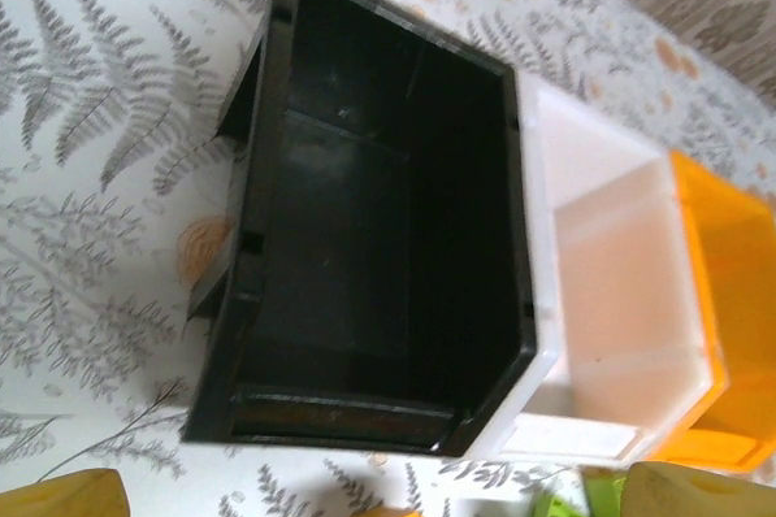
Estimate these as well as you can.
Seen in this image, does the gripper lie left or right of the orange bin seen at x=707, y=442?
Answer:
left
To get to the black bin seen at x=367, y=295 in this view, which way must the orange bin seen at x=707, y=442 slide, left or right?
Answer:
left
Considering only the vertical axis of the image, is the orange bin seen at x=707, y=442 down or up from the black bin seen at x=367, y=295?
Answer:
down
